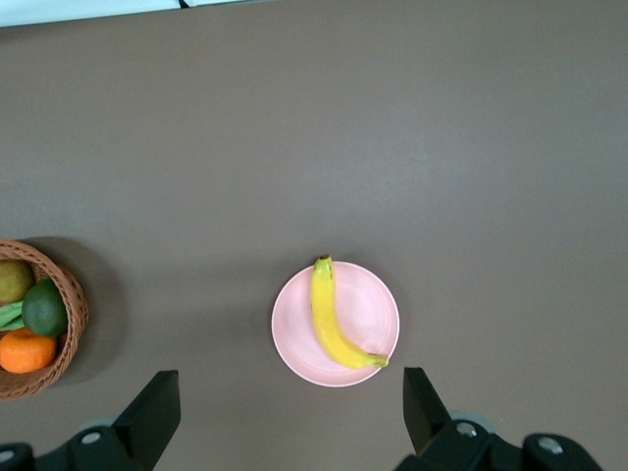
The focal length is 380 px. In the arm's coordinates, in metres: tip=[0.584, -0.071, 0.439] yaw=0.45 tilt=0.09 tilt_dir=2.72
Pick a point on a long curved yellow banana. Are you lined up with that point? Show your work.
Long curved yellow banana: at (339, 347)
Going straight down, the gripper lands at: (322, 263)
Error right in the picture: about 0.025 m
Error up in the picture: about -0.128 m
Picture right, in the arm's axes = (cos(yaw), sin(yaw)) = (cos(0.45), sin(0.45)) = (0.900, 0.435)
Picture up, in the arm's axes = (-sin(yaw), cos(yaw)) = (-0.435, 0.900)
Move = error right * picture right + error up * picture up = 0.025 * (0.900, 0.435) + (-0.128) * (-0.435, 0.900) = (0.078, -0.104) m
New position = tip + move = (0.584, -0.071) + (0.078, -0.104) = (0.662, -0.175) m
Distance to move = sqrt(0.078^2 + (-0.104)^2) = 0.130 m
Lined up (within 0.02 m)? 0.130 >= 0.02, so no
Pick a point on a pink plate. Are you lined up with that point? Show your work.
Pink plate: at (365, 303)
Going straight down, the gripper lands at: (322, 263)
Error right in the picture: about 0.067 m
Error up in the picture: about -0.067 m
Picture right, in the arm's axes = (cos(yaw), sin(yaw)) = (cos(0.45), sin(0.45)) = (0.900, 0.435)
Picture up, in the arm's axes = (-sin(yaw), cos(yaw)) = (-0.435, 0.900)
Move = error right * picture right + error up * picture up = 0.067 * (0.900, 0.435) + (-0.067) * (-0.435, 0.900) = (0.089, -0.031) m
New position = tip + move = (0.584, -0.071) + (0.089, -0.031) = (0.673, -0.102) m
Distance to move = sqrt(0.089^2 + (-0.031)^2) = 0.094 m
Lined up (within 0.02 m)? 0.094 >= 0.02, so no
